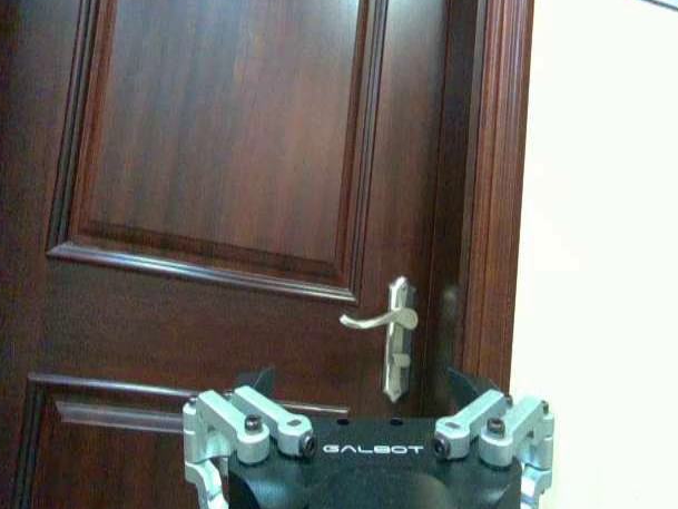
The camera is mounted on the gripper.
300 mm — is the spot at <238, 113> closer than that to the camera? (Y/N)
N.

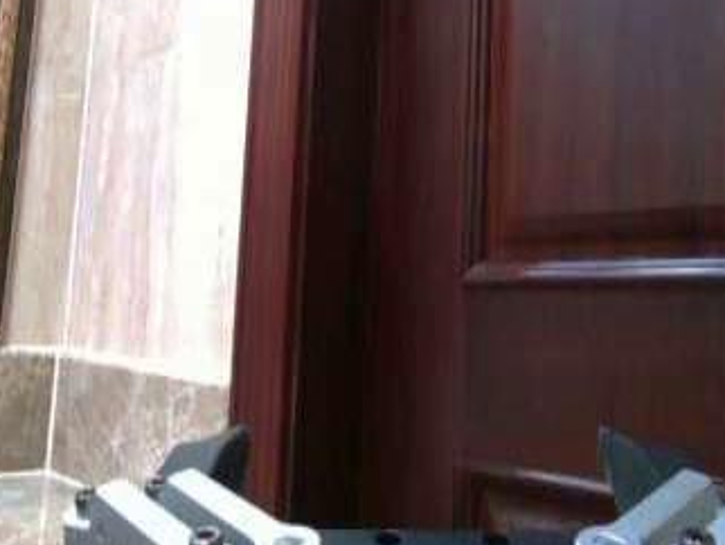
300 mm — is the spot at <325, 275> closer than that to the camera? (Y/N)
N.

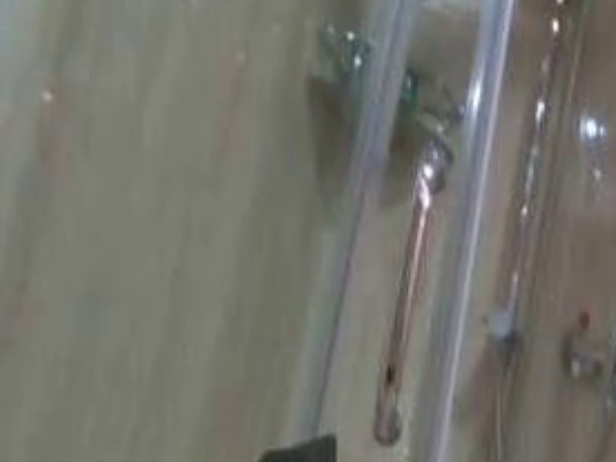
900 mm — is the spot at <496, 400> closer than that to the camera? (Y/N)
N.

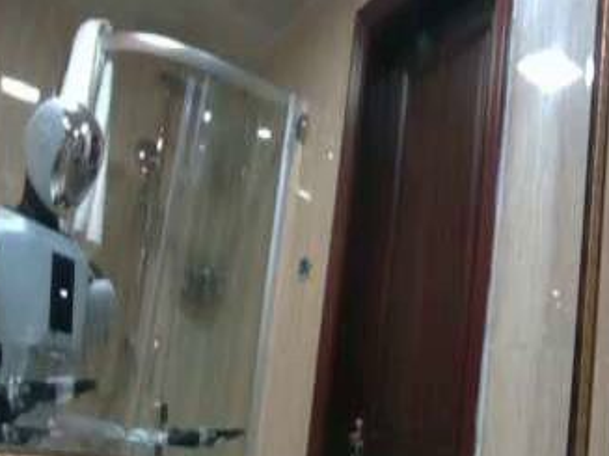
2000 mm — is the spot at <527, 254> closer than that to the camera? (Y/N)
Y.

